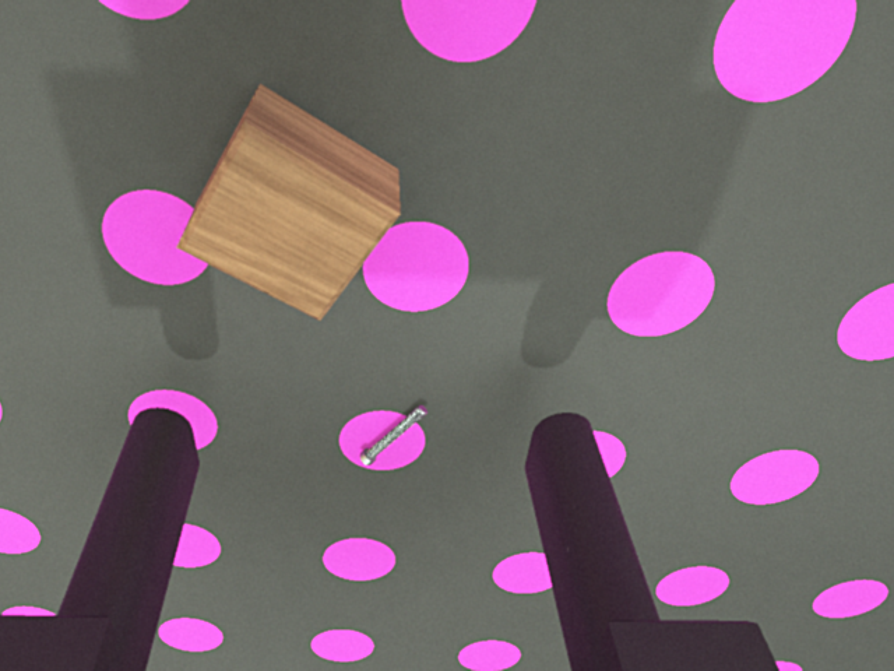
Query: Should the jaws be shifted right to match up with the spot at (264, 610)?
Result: no
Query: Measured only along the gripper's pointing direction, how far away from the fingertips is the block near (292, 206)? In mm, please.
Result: 7mm
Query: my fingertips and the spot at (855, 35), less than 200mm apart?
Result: yes
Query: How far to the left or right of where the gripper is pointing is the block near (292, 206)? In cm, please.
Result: left by 1.2cm
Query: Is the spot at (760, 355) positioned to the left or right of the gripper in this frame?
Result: right
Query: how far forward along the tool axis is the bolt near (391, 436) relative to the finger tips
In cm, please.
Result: 2.6cm
